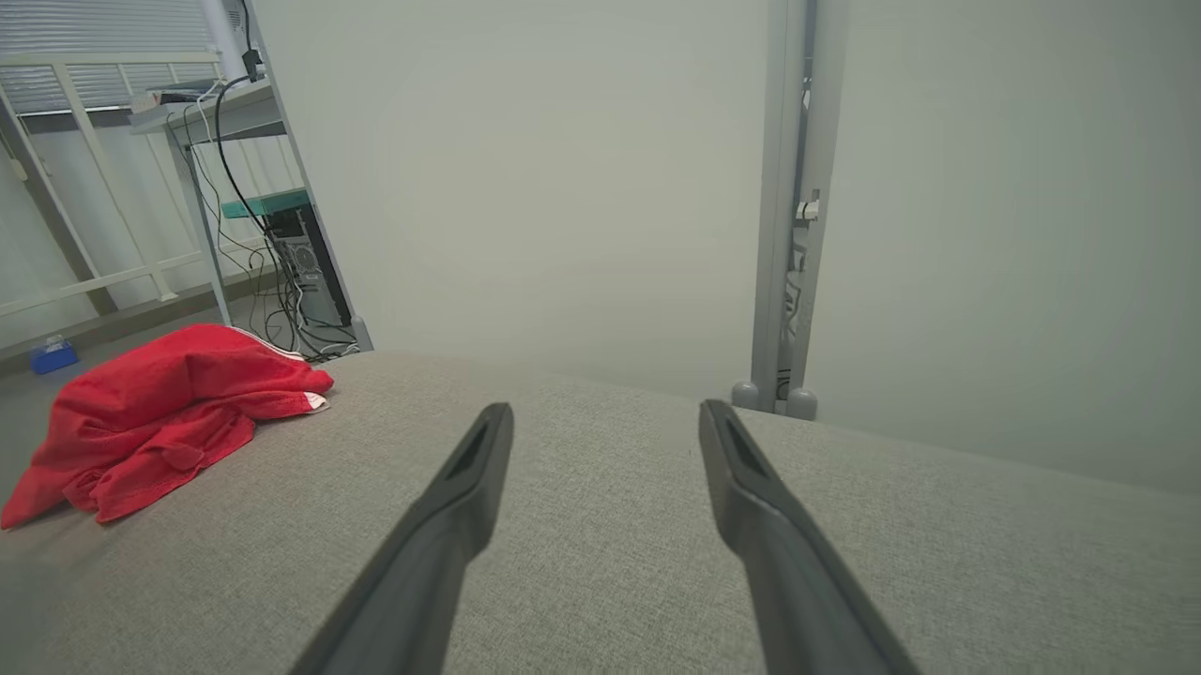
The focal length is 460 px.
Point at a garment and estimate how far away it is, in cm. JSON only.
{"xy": [160, 413], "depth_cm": 37.3}
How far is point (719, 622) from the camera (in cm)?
21.2
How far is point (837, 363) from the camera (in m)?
0.602
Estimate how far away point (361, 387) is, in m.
0.493
